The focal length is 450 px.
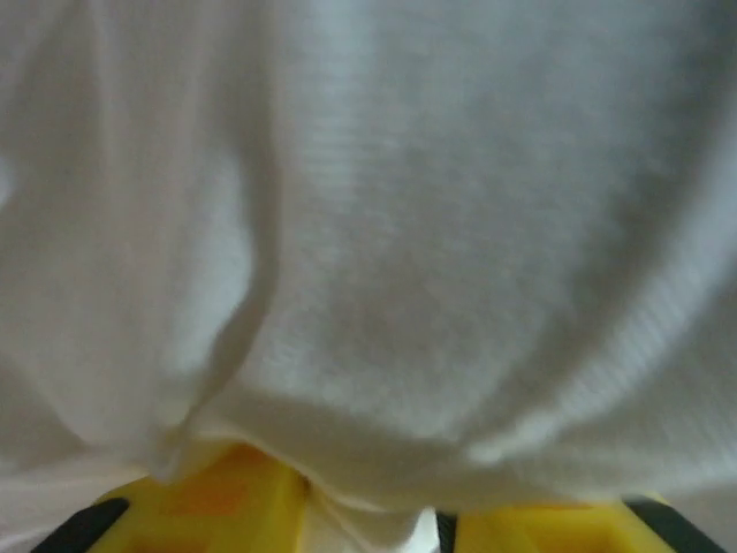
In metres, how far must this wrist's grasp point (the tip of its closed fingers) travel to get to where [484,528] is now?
0.037

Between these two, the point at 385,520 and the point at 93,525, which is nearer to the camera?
the point at 93,525

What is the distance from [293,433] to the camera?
7.5cm

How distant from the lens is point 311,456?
0.075 m

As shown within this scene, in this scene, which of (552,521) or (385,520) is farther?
(385,520)

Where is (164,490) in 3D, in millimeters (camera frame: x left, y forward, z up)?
(30, 67, -32)

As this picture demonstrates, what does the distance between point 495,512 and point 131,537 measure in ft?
0.155

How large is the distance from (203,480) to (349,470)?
0.076 ft

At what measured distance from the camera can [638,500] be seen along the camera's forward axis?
0.062 meters

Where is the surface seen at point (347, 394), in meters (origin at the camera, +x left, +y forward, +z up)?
(0.003, 0.072, -0.019)

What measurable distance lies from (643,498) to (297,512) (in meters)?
0.056

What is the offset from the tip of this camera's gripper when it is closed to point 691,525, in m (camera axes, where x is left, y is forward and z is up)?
(-0.040, -0.036, 0.004)

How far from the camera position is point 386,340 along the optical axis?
0.073 m

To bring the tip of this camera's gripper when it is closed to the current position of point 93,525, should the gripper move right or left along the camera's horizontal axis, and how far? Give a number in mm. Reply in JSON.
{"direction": "left", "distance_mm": 37}

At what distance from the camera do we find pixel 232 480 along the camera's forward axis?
0.070m

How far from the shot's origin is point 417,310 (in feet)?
0.240

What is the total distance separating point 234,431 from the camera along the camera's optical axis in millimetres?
77

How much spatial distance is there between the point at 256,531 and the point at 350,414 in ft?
0.070

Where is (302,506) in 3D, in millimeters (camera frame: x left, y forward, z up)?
(11, 85, -43)

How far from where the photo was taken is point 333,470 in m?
0.075

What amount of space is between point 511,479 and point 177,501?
0.051 m

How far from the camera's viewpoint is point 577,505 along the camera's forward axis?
6.1 centimetres
